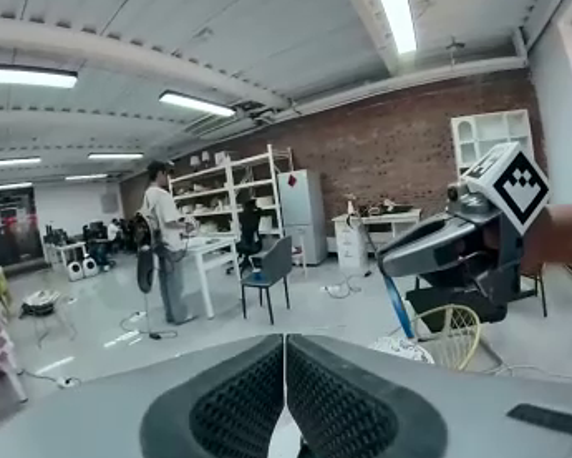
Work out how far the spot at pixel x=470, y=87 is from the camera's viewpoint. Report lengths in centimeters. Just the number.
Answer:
464.3
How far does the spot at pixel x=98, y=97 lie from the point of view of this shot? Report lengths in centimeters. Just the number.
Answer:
443.6
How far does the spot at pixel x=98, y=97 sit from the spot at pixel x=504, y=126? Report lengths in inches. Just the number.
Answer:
361.0
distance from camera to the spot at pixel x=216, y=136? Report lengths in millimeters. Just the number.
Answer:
8232
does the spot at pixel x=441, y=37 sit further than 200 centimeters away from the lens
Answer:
Yes
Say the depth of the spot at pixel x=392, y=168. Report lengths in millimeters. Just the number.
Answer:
6031
